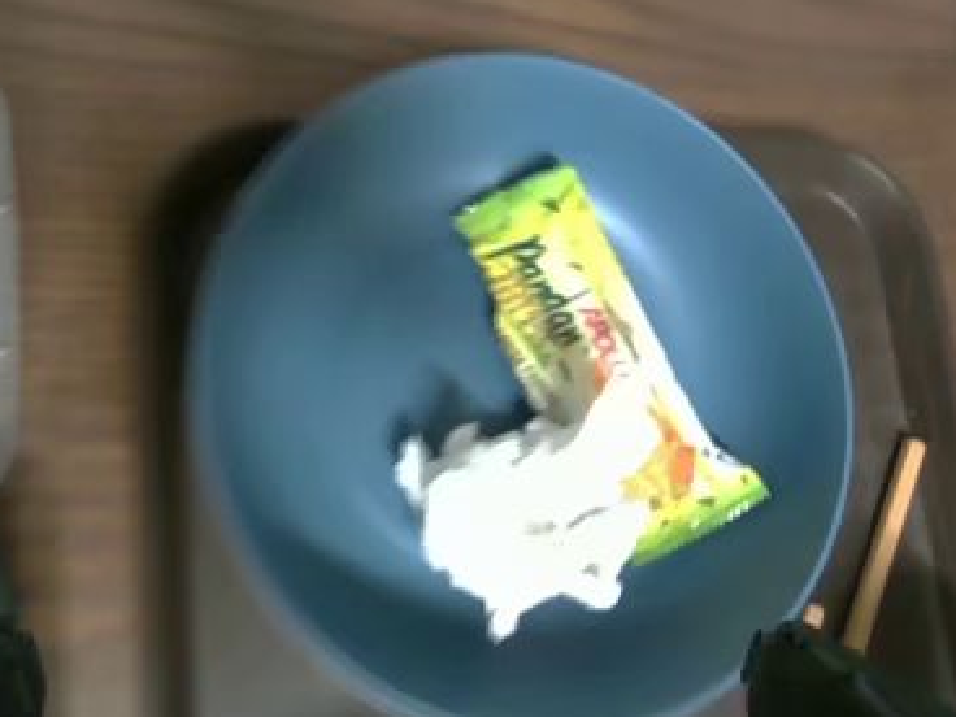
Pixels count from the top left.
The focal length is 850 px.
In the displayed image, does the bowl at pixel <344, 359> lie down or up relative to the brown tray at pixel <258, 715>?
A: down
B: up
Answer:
B
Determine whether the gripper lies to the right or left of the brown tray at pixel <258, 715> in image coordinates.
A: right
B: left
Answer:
A
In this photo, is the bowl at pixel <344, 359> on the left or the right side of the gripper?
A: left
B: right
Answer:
A
